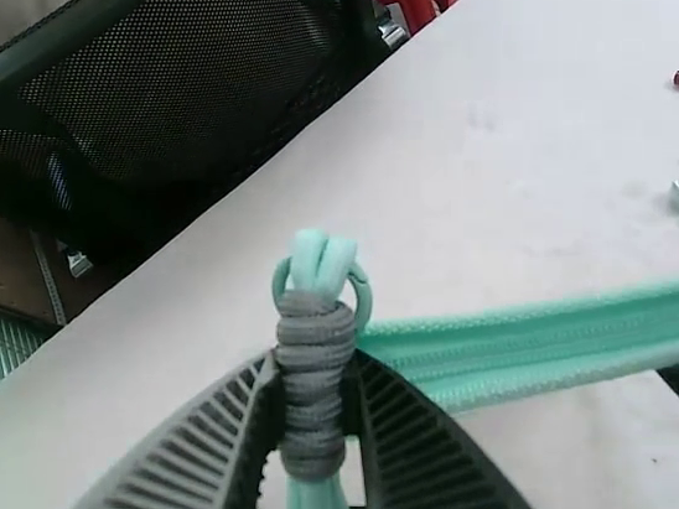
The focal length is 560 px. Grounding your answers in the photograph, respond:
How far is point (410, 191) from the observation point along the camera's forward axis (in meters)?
0.403

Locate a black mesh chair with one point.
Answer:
(177, 73)

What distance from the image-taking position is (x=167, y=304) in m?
0.455

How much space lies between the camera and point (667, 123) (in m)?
0.346

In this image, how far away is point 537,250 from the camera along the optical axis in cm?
34.4

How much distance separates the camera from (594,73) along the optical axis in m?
0.383

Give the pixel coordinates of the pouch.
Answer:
[548, 339]

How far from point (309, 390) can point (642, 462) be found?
8.99 inches

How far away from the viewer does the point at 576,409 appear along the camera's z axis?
297 millimetres

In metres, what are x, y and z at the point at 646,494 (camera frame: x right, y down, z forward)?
(0.145, 0.114, 0.268)

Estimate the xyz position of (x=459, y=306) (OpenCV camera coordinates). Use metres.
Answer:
(0.074, 0.032, 0.349)

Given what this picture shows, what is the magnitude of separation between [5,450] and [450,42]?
496 mm

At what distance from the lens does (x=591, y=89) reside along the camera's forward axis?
1.241 ft

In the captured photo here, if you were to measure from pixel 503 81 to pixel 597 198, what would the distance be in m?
0.120

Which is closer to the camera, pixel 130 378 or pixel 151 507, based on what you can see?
pixel 151 507

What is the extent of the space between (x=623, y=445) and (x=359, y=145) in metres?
0.272

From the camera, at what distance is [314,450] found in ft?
0.394

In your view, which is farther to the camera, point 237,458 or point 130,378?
point 130,378
